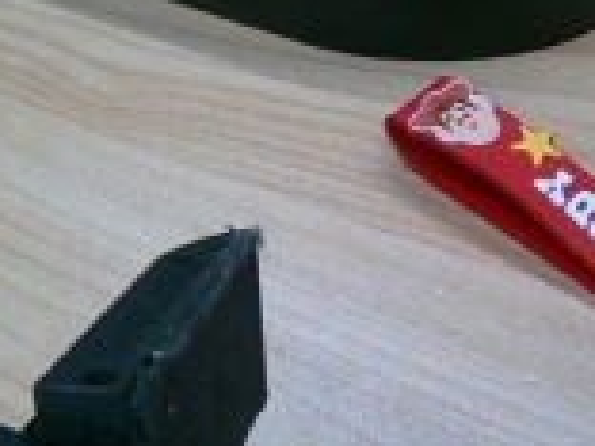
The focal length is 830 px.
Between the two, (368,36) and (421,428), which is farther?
(368,36)

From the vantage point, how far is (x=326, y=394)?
0.472 feet

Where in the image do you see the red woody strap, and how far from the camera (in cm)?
(593, 238), 15.0 cm

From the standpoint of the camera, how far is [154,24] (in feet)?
0.712

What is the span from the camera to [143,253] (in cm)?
16.8

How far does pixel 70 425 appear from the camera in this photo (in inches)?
2.76

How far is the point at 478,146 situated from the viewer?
16.0 cm

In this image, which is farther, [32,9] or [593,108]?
[32,9]

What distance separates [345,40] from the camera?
203 mm

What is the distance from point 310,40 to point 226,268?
4.99 inches

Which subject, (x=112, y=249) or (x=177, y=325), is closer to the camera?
(x=177, y=325)

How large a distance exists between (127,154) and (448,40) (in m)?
0.077

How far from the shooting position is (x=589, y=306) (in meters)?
0.151

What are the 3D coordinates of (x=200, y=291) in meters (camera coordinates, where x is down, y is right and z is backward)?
(0.007, -0.009, -0.086)

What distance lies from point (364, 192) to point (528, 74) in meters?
0.056

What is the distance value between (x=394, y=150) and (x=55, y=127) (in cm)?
7.4

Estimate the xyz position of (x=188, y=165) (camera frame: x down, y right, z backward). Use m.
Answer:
(-0.012, -0.022, -0.183)

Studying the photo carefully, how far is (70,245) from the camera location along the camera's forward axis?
171mm
